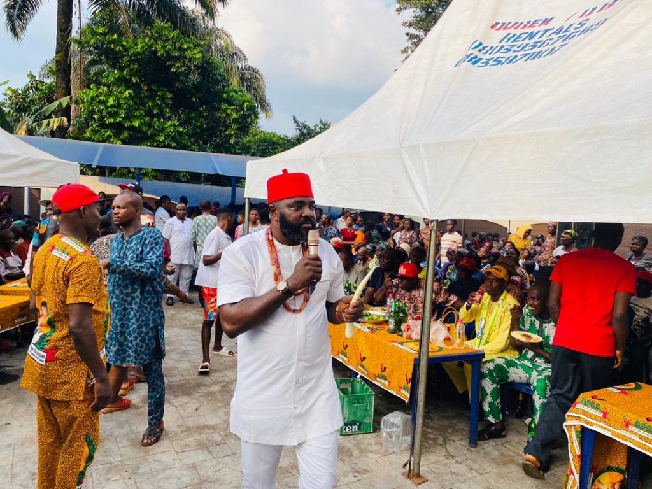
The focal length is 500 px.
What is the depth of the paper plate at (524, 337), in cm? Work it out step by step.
Edges: (510, 333), (542, 340)
Physical size ≈ 28.6 cm
Size in pixels = sqrt((542 - 510)^2 + (340 - 333)^2) = 33 px
Depth = focal length * physical size / size in pixels = 500 * 28.6 / 33 = 433.3 cm
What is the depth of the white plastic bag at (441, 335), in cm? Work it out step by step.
Edges: (439, 320), (439, 347)
Physical size ≈ 24.4 cm
Size in pixels = 347 - 320 = 27 px
Depth = focal length * physical size / size in pixels = 500 * 24.4 / 27 = 451.9 cm
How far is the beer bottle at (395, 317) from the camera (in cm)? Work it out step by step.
Edges: (396, 298), (395, 333)
Physical size ≈ 33.9 cm
Size in pixels = sqrt((396 - 395)^2 + (333 - 298)^2) = 35 px
Depth = focal length * physical size / size in pixels = 500 * 33.9 / 35 = 484.3 cm
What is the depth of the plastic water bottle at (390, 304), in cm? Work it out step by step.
Edges: (390, 292), (388, 313)
Physical size ≈ 21.8 cm
Size in pixels = sqrt((390 - 388)^2 + (313 - 292)^2) = 21 px
Depth = focal length * physical size / size in pixels = 500 * 21.8 / 21 = 519.0 cm
